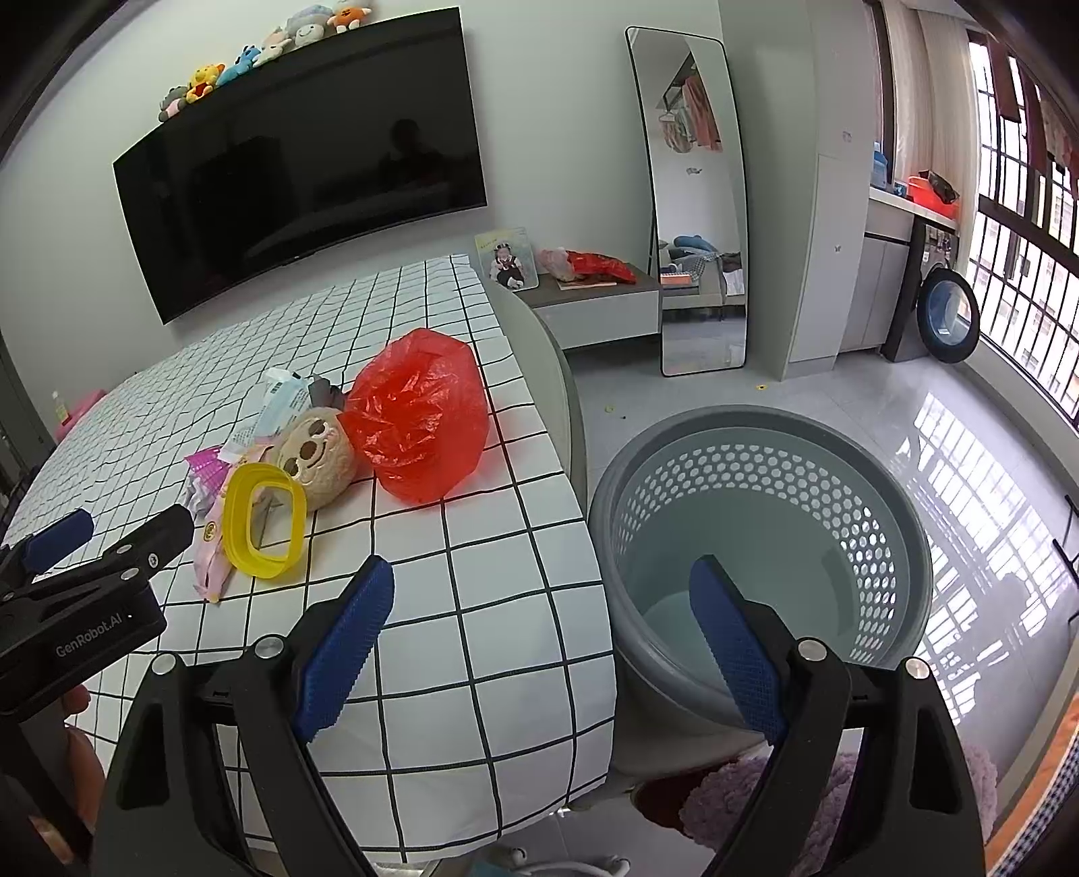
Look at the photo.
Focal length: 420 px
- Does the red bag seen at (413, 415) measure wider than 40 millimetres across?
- Yes
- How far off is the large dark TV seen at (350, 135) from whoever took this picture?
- Approximately 0.929 metres
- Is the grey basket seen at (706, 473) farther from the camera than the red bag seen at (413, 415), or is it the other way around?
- The grey basket
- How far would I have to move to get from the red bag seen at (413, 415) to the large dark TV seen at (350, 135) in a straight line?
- Approximately 1.367 metres
